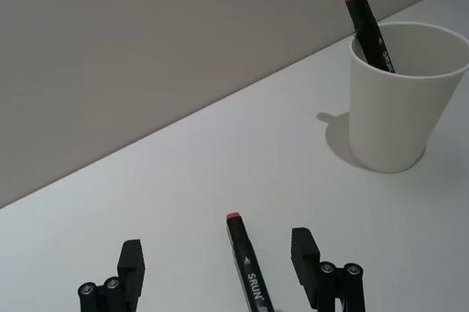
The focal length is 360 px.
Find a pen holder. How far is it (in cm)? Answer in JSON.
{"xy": [398, 108], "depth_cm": 27.4}
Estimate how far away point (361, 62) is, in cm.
27.3
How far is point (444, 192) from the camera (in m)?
0.31
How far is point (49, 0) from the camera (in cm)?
28.4
